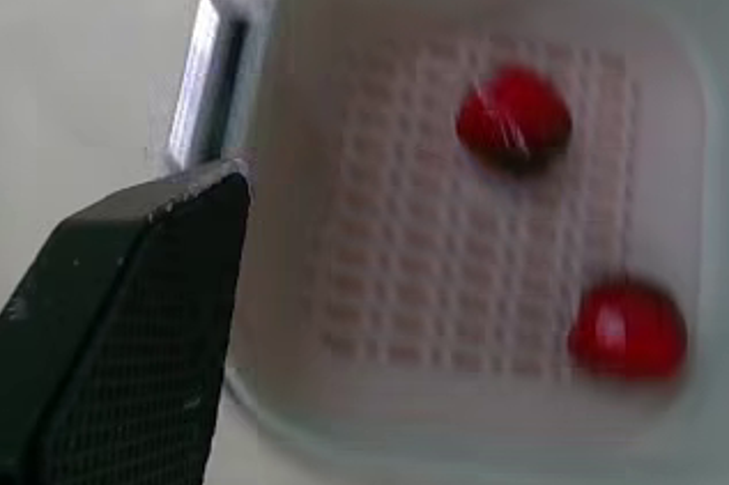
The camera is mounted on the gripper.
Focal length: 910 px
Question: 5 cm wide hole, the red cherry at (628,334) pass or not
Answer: Yes.

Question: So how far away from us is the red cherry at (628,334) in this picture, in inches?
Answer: Somewhere near 9.8 in.

